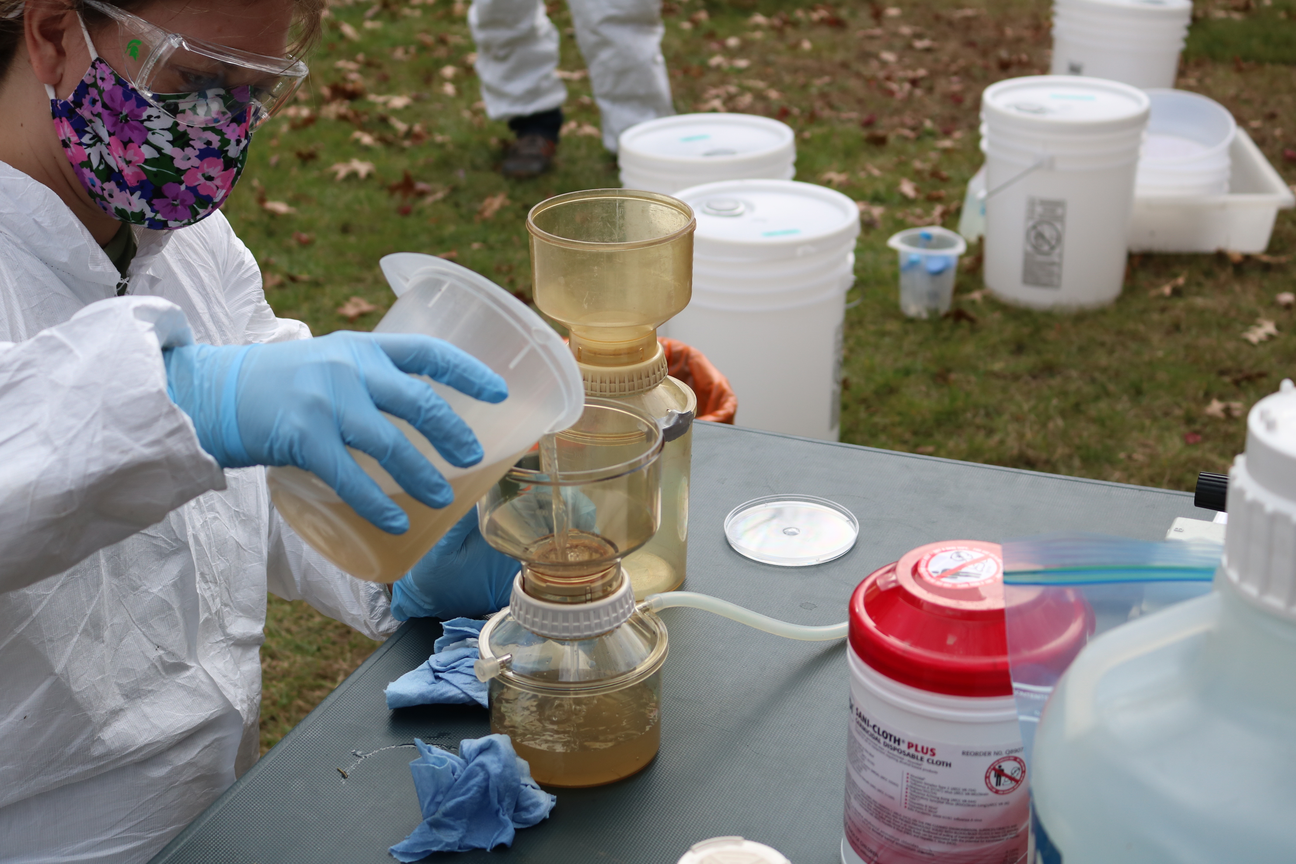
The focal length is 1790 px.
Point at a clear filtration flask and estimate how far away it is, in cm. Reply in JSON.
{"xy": [616, 329], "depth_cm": 134.3}
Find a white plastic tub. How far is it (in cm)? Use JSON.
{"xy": [1059, 187], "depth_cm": 301.0}
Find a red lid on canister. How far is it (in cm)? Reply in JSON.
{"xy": [956, 621], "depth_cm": 101.0}
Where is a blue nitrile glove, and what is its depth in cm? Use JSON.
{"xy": [333, 410], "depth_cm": 110.1}
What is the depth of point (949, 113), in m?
4.250
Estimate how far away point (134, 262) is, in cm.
146.5
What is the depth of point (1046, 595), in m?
0.989
